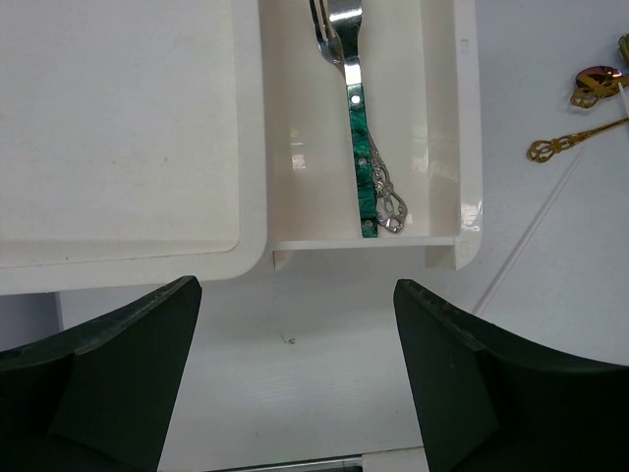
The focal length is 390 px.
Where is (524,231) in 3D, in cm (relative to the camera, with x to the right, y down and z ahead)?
(24.2, -1.2, 43.2)

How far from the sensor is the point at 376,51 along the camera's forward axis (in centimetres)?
29.3

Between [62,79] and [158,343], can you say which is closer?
[158,343]

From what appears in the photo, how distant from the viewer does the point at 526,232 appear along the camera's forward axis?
1.417 feet

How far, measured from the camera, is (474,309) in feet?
1.423

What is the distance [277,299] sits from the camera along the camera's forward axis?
455mm

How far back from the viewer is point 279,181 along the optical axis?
0.970 feet

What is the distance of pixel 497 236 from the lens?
1.426 feet

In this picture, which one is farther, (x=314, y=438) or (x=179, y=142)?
(x=314, y=438)

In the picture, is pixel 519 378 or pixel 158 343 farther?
pixel 158 343

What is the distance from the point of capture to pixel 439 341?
0.099 metres

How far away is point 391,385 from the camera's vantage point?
17.23 inches

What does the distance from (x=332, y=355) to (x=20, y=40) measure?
39.0 cm

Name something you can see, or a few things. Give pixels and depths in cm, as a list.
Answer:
- green-handled fork (356, 138): 28.3 cm
- drawer (442, 147): 25.7 cm

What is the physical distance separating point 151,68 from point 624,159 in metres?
0.488

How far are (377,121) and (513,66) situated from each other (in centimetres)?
26.4

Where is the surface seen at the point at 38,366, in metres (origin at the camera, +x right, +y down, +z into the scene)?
(-0.046, 0.021, 0.065)

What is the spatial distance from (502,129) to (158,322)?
44.9cm
